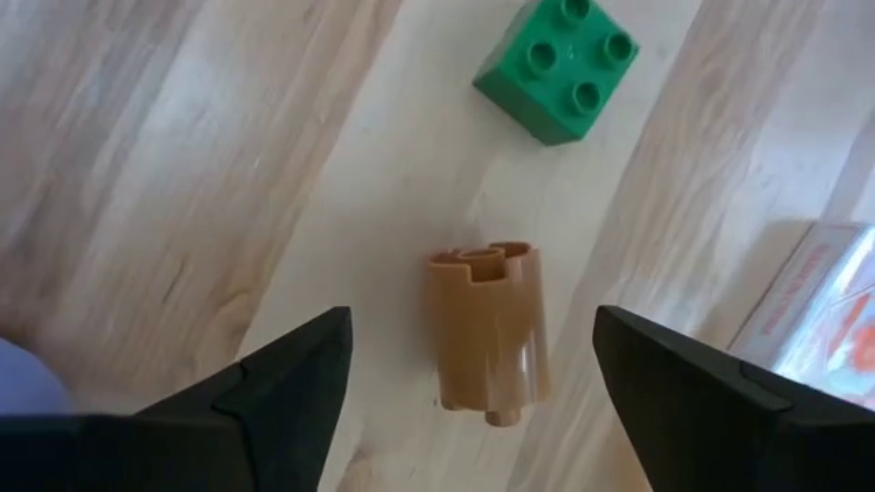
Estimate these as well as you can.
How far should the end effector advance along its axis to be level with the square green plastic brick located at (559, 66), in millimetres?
The square green plastic brick located at (559, 66): 21 mm.
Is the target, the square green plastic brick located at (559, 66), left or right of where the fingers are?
Easy: right.
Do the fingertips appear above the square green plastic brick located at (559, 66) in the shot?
No.
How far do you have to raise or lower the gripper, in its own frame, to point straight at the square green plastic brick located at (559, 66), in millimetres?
The up/down move of the end effector in its own frame that lines it up with the square green plastic brick located at (559, 66) is 61 mm up.
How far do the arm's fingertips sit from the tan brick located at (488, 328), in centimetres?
0.5 cm away.
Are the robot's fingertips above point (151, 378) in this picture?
Yes.
